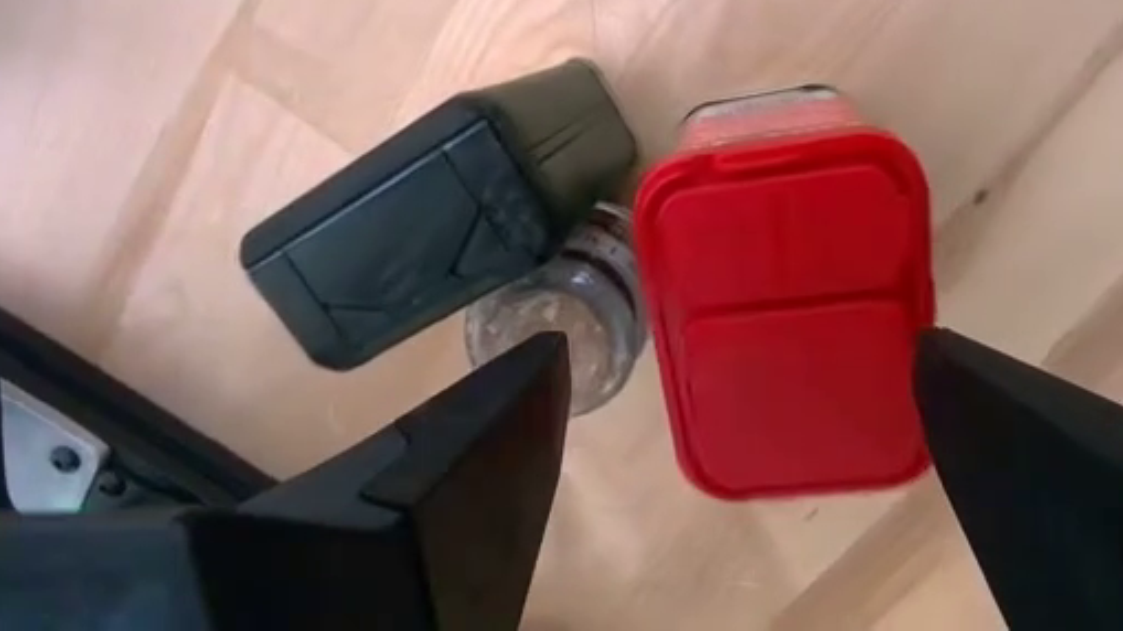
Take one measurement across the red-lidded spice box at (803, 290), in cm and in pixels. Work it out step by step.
Real size ≈ 4.6 cm
Opposite edges: (649, 304), (932, 280)
Size in the image = √((932 − 649)² + (304 − 280)²) = 284 px
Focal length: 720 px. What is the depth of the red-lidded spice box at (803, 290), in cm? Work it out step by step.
Depth = focal length × real size / size in the image = 720 × 4.6 / 284 = 11.7 cm
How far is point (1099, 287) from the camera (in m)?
0.19
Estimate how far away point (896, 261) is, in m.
0.11
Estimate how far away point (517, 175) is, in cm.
11.4
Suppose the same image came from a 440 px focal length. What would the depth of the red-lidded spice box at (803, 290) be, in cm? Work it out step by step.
Depth = focal length × real size / size in the image = 440 × 4.6 / 284 = 7.1 cm
